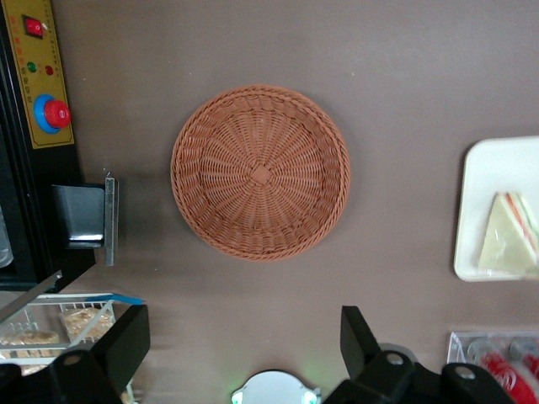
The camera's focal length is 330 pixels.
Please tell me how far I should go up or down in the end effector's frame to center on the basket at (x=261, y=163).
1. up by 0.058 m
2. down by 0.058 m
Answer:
1
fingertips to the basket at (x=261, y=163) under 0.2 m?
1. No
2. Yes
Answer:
1
